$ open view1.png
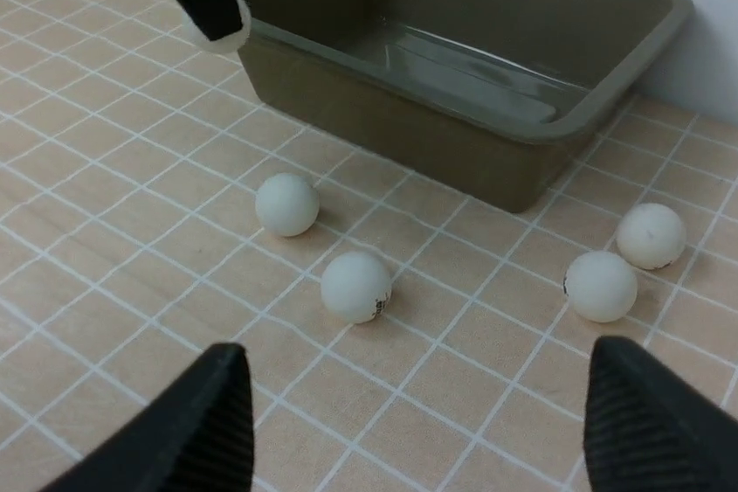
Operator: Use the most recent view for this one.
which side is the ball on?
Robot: right
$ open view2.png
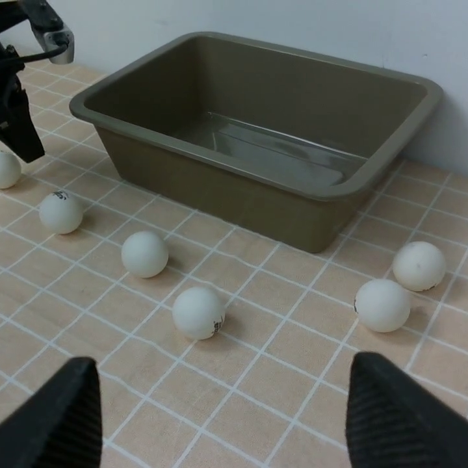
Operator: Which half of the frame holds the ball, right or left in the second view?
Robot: right
